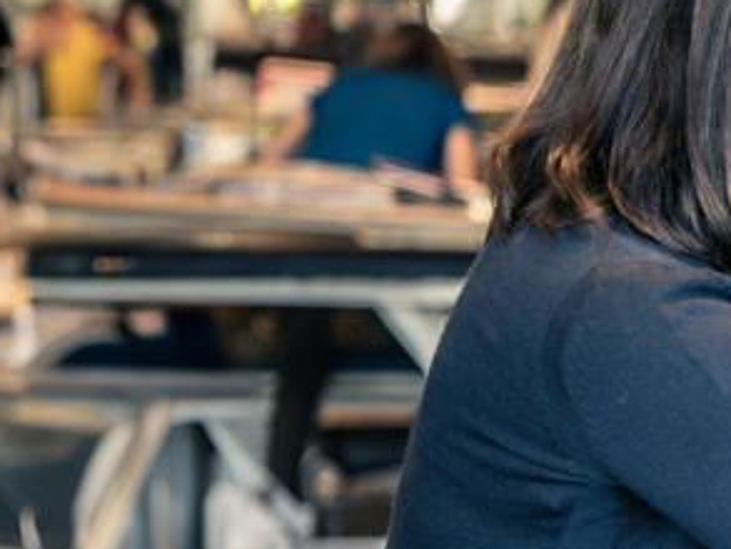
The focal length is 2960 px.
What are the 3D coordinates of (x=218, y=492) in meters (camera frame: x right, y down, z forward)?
(-0.27, 0.40, 5.43)

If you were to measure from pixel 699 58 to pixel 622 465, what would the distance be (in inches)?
8.8

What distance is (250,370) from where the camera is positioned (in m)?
5.41

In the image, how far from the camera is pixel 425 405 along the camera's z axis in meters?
1.56

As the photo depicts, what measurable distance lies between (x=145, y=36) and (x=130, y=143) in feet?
13.4

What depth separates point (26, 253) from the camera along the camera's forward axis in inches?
188

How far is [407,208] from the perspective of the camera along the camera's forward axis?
5113 mm

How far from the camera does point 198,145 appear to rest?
821 cm

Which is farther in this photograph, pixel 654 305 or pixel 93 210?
pixel 93 210

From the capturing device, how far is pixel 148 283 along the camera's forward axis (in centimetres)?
460

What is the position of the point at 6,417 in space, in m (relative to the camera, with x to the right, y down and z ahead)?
(-0.69, 0.28, 5.76)

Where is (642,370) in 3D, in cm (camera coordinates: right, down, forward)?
(13, 5, 144)

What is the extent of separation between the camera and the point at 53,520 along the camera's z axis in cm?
653

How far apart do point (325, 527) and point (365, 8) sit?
803cm

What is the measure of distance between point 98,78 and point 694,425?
1164 centimetres

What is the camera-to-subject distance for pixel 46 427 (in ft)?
21.6

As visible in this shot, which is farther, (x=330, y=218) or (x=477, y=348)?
(x=330, y=218)

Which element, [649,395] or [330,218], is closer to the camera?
[649,395]

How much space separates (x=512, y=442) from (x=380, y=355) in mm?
4367

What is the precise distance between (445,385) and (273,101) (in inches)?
315

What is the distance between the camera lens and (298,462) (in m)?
5.45
